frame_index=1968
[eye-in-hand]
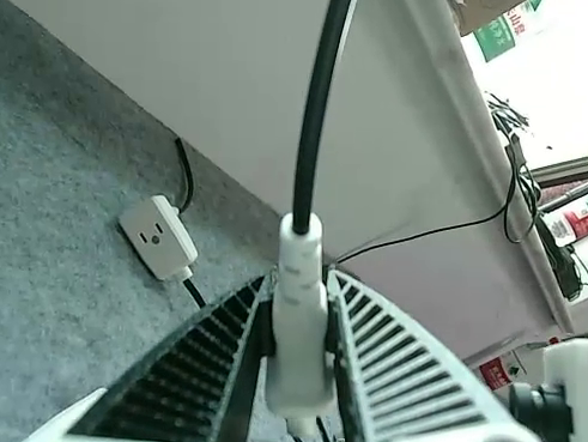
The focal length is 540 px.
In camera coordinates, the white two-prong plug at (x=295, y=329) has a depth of 12.2 cm.
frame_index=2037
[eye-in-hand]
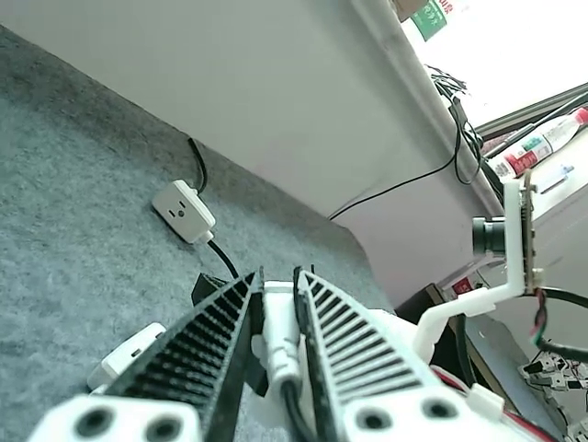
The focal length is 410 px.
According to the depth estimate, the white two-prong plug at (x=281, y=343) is 10.9 cm from the camera.
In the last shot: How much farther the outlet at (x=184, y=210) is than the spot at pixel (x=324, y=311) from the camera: 19.0 cm.
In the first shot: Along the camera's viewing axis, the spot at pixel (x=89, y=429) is 8.1 cm out.
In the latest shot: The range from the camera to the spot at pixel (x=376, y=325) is 10.0 cm.
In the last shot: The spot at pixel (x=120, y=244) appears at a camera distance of 24.9 cm.
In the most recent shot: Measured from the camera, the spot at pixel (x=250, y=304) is 11.7 cm away.
